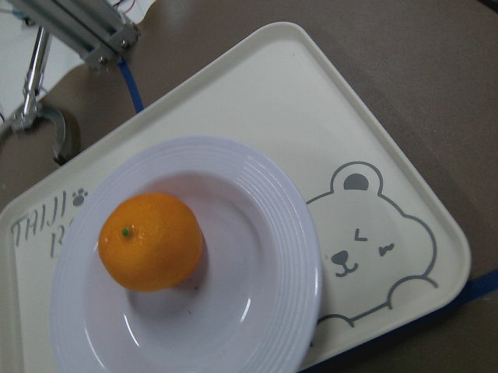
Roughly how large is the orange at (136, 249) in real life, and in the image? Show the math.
Real size ≈ 6.6 cm
Endpoints: (104, 265), (196, 220)
Size in the image = √((196 - 104)² + (265 - 220)²) = 102 px
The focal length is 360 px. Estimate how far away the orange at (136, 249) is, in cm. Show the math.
Distance from the camera = focal length · real size / size in the image = 360 · 6.6 / 102 = 23.3 cm
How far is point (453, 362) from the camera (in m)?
0.200
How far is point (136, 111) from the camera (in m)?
0.367
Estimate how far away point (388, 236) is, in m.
0.235
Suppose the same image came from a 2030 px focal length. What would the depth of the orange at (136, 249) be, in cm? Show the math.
Distance from the camera = focal length · real size / size in the image = 2030 · 6.6 / 102 = 131.4 cm
